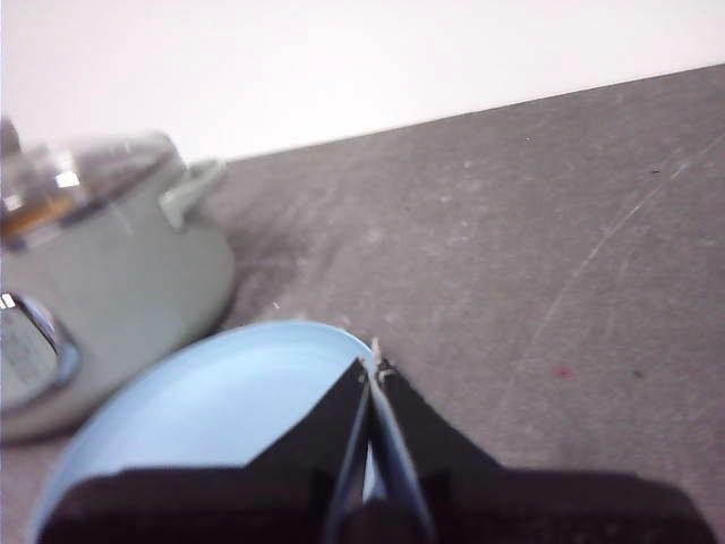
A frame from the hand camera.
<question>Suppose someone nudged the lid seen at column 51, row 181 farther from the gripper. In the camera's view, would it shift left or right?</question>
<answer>left</answer>
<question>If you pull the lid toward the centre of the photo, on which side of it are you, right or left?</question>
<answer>right</answer>
